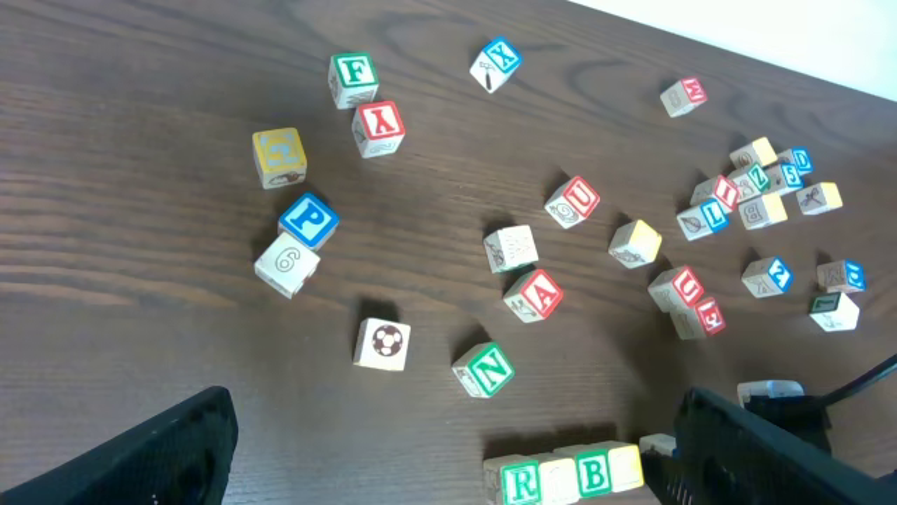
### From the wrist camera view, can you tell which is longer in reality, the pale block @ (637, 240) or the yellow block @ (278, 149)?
the pale block

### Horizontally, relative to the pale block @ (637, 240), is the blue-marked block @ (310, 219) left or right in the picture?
left

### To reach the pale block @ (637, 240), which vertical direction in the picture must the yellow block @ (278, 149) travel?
down

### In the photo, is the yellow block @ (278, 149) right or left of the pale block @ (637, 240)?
left

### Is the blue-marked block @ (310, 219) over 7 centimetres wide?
no

